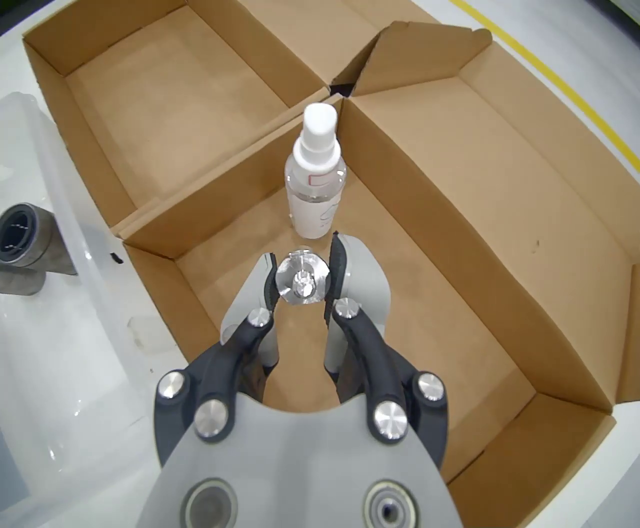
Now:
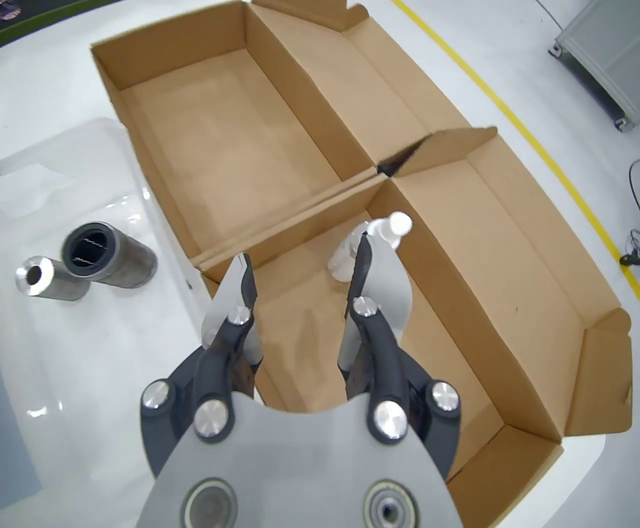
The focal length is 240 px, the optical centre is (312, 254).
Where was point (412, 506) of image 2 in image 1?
on the gripper
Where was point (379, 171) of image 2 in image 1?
[332, 91]
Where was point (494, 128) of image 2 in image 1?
[486, 32]
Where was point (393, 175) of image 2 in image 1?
[351, 94]
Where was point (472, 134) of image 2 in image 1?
[456, 39]
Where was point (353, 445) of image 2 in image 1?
on the gripper
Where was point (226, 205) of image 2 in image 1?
[173, 172]
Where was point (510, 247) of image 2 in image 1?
[525, 172]
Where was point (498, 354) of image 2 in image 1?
[517, 304]
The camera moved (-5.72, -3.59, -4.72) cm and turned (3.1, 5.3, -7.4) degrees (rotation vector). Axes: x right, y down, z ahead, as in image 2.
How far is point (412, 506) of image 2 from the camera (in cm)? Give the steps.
In image 1: it moves with the camera, so can't triangulate
Depth: about 4.3 cm
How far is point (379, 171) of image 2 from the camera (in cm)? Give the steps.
In image 1: (332, 91)
Lens distortion: small
Without the rotation = (332, 91) rotated by (-3.1, -5.3, 7.4) degrees = (329, 113)
Shift in y = 113 - 171 = -58 px
Pixels from centre = 113 - 254 = -141 px
Depth = (focal length * move down - pixels from centre * move ahead) / shift = (240 * (-3.59) - (-141) * (-4.72)) / (-58) = (-861.6 - 665.52) / (-58) = -1527.12 / (-58) = 26.3 cm
